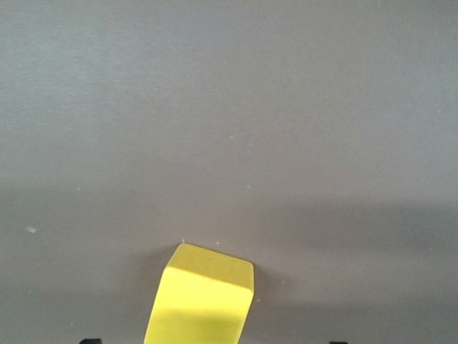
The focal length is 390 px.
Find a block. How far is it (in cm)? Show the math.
Position in the image: (203, 299)
Edge pixels: (157, 292), (245, 318)
Size in pixels = √((245 − 157)² + (318 − 292)²) = 92 px
True size ≈ 4.9 cm
Depth = focal length × true size / size in pixels = 390 × 4.9 / 92 = 20.8 cm
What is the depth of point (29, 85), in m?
0.230
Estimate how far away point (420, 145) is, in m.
0.234
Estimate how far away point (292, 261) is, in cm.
24.9
